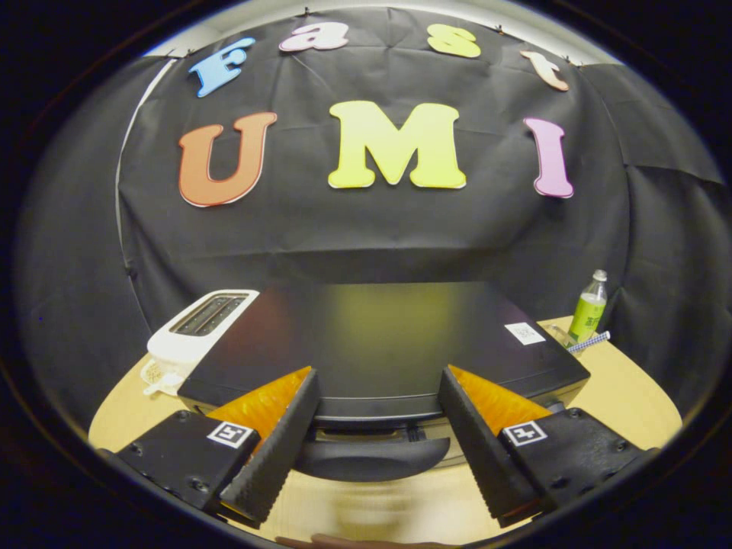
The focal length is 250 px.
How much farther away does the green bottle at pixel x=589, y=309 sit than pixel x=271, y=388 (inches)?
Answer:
Around 7.2 in, I think.
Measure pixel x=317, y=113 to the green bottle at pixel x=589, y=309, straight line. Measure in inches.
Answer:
It's about 31.0 in.
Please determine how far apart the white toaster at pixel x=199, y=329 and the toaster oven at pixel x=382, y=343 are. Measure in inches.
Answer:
I get 9.3 in.
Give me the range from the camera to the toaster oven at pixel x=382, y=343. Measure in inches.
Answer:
I'd estimate 7.5 in.
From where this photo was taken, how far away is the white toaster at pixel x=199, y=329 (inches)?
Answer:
Estimated at 9.9 in.
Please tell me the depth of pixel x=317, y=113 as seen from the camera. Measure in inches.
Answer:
19.3 in.
